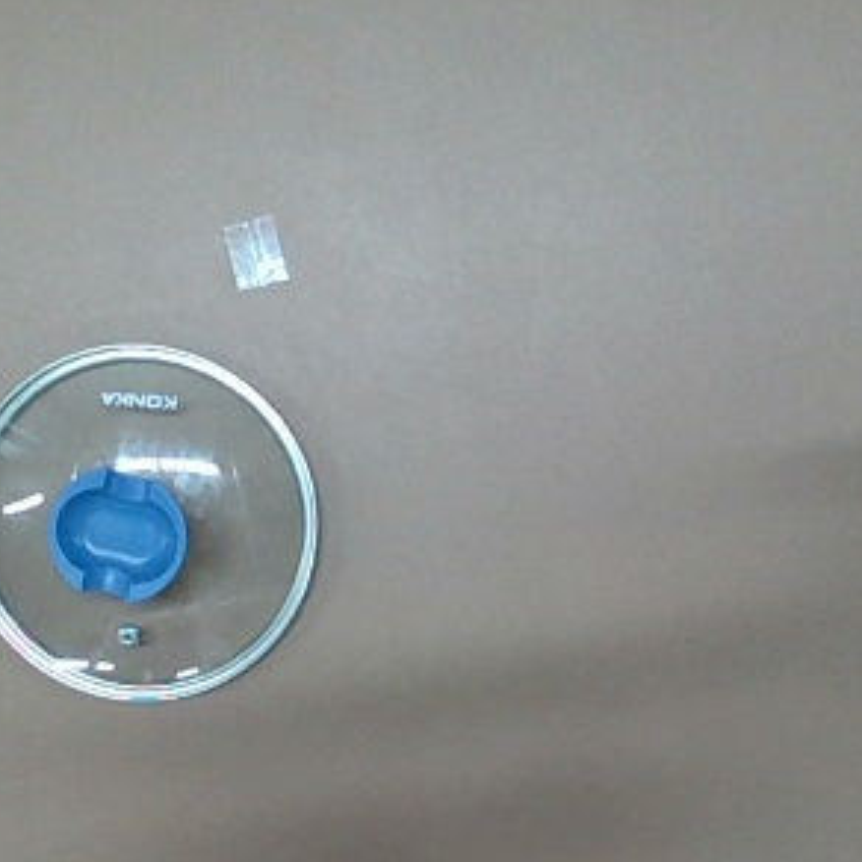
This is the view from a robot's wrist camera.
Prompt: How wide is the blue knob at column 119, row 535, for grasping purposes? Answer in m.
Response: 0.060 metres

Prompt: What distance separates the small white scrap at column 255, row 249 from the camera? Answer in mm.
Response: 536 millimetres

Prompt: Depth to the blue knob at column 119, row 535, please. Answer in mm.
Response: 508 millimetres

